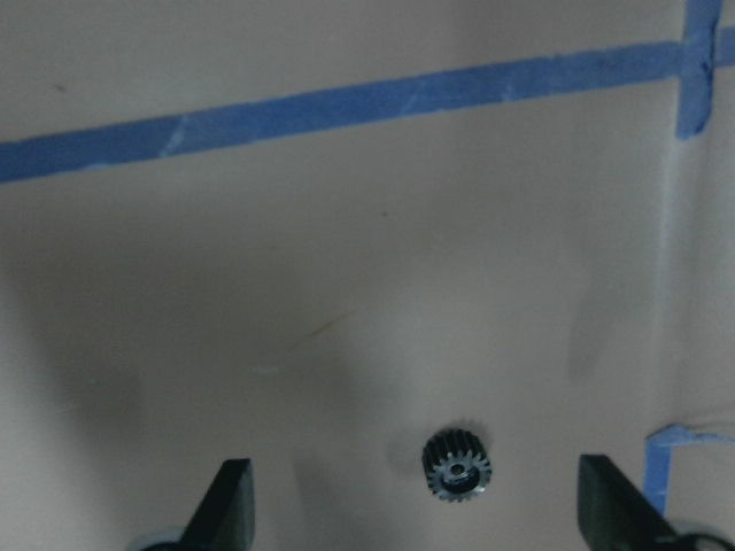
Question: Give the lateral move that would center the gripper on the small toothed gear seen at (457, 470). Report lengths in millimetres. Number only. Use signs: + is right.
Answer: 17

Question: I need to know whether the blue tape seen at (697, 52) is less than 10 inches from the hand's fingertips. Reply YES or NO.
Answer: YES

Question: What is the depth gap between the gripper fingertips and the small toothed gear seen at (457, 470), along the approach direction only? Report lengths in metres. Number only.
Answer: 0.021

